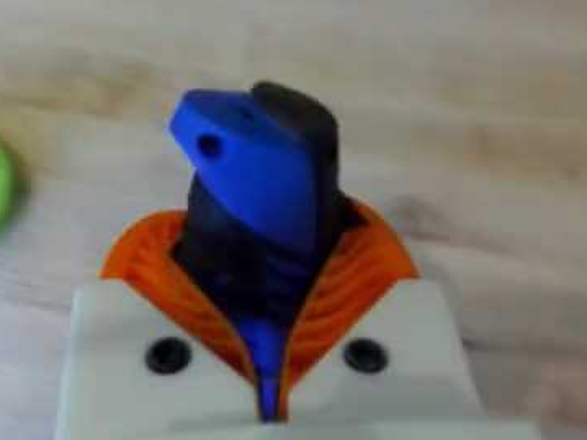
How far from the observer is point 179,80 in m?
0.437

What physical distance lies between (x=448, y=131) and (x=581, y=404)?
0.634ft

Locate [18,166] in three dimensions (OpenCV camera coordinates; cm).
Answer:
(-20.3, -4.0, 43.0)

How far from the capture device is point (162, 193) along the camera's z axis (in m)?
0.421

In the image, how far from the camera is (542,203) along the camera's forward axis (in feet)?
1.346

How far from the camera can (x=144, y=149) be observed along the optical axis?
428 millimetres

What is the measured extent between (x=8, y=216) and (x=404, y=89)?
299 millimetres

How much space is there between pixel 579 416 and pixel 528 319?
0.209 ft

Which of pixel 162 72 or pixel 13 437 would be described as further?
pixel 162 72

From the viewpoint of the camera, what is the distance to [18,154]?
0.432 metres

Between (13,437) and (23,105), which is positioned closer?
(13,437)

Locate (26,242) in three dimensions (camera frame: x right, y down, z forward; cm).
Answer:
(-19.0, 1.6, 41.8)

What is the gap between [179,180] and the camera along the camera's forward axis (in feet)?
1.387

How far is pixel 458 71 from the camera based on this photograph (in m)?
0.430

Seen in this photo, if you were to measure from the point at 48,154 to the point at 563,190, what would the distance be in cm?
36.3

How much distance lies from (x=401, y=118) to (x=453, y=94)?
1.61 inches

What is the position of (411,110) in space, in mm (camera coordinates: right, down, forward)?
(83, -78, 426)

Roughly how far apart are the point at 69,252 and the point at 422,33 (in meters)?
0.298

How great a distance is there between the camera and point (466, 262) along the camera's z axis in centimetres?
40.5

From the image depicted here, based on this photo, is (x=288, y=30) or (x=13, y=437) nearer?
(x=13, y=437)

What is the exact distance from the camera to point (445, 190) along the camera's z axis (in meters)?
0.414
